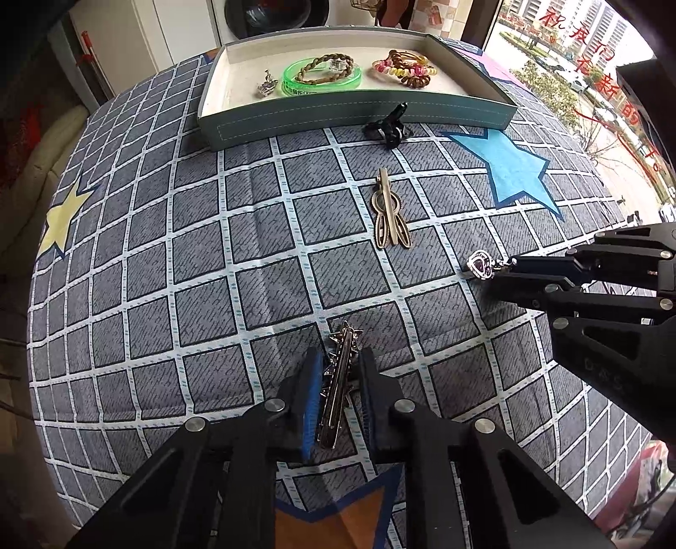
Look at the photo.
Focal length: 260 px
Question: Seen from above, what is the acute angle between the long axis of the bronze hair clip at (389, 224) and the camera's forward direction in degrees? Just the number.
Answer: 11

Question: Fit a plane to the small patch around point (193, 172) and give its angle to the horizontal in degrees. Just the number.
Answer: 0

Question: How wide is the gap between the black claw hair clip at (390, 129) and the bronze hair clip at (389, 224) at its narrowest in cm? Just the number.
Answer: 3

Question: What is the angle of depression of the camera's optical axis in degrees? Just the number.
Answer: 69

